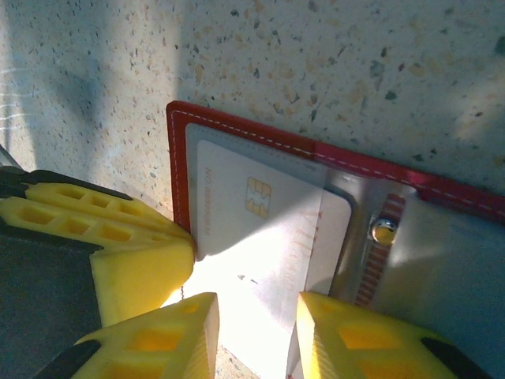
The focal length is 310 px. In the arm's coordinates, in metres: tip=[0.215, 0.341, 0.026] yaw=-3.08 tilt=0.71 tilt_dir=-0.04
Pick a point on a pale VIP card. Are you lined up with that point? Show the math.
Pale VIP card: at (258, 212)
Where the gripper would land, going straight down: (276, 292)
Offset right in the image ≈ -0.007 m
Offset up in the image ≈ 0.026 m
Image right, in the arm's axes = (cos(yaw), sin(yaw)) = (cos(-3.08), sin(-3.08)) = (-0.998, -0.062)
Image up, in the arm's axes = (-sin(yaw), cos(yaw)) = (0.062, -0.998)
Move = offset right * image right + offset up * image up = -0.007 * (-0.998, -0.062) + 0.026 * (0.062, -0.998) = (0.009, -0.026) m
New position = tip + move = (0.215, 0.341) + (0.009, -0.026) = (0.224, 0.315) m
Distance to move = sqrt(0.009^2 + (-0.026)^2) = 0.028 m
Lined up (within 0.02 m)? 0.028 >= 0.02, so no
